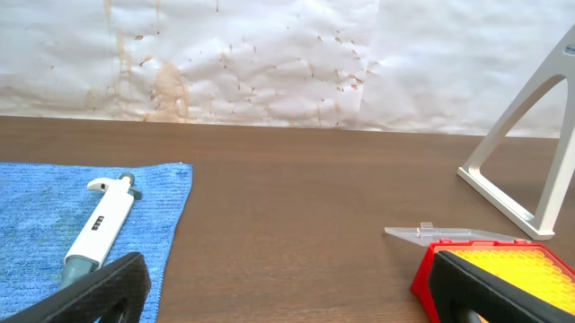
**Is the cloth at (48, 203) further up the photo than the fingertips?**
Yes.

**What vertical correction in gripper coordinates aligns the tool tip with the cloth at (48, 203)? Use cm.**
You'd move 12.5 centimeters down.

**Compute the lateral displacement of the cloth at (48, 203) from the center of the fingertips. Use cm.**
29.3 centimeters to the left.

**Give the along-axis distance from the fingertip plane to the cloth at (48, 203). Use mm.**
Close to 200 millimeters.

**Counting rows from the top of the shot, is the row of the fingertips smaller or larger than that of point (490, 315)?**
The row number is smaller for the fingertips.

